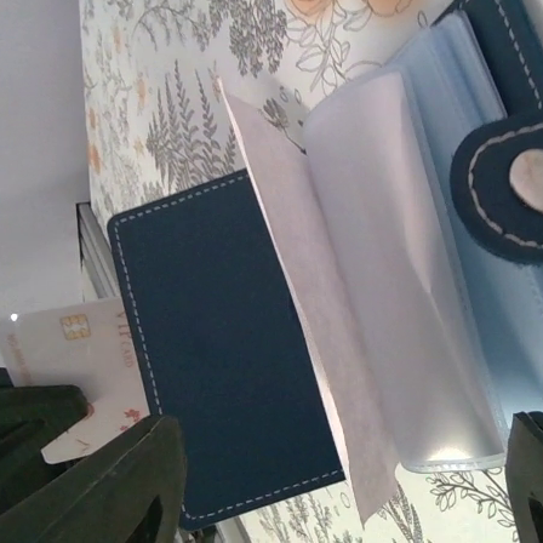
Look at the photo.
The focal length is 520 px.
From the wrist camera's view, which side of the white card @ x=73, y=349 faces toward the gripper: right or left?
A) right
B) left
A
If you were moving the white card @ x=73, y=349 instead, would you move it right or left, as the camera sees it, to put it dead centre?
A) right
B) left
A
